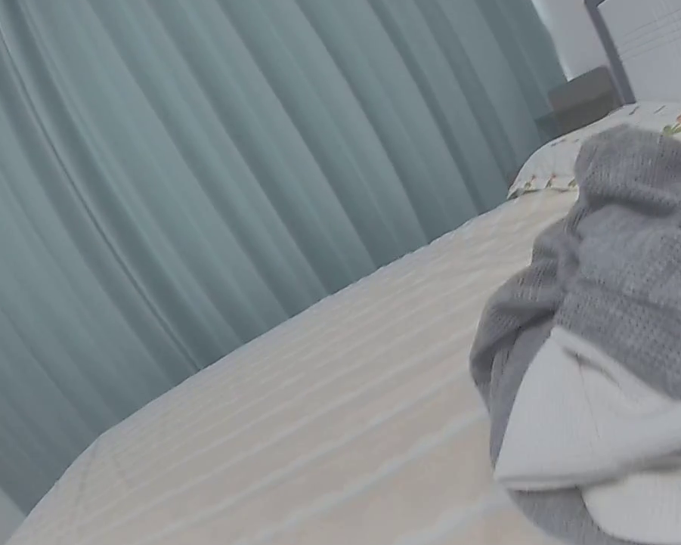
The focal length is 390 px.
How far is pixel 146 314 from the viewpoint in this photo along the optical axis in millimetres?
1461

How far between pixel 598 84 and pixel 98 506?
1.607 metres

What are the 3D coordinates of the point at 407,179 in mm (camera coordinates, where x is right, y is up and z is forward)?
(220, 319, 1348)

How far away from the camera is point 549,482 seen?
12.6cm

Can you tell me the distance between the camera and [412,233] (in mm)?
1376

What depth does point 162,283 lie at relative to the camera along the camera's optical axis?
4.744ft

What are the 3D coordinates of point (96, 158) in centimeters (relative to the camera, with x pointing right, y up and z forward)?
(-88.8, 45.4, 137.6)

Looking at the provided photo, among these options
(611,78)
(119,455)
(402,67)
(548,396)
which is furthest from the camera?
(402,67)

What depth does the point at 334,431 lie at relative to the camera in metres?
0.351

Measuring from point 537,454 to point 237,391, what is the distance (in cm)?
62.7

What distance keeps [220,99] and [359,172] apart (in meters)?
0.532

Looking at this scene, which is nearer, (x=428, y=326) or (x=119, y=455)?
(x=428, y=326)

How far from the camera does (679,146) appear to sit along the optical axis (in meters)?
0.167

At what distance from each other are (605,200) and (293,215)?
1249mm

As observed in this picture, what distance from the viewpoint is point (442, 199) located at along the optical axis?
135.5 centimetres

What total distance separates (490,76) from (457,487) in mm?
1461

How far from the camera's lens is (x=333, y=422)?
372mm

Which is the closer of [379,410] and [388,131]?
[379,410]

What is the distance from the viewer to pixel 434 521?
185mm

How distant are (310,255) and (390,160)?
420 millimetres

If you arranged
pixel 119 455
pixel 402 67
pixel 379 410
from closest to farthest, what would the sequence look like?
pixel 379 410, pixel 119 455, pixel 402 67

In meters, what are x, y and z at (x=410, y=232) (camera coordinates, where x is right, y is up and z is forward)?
(0.239, 0.142, 1.376)

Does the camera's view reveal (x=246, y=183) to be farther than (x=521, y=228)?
Yes
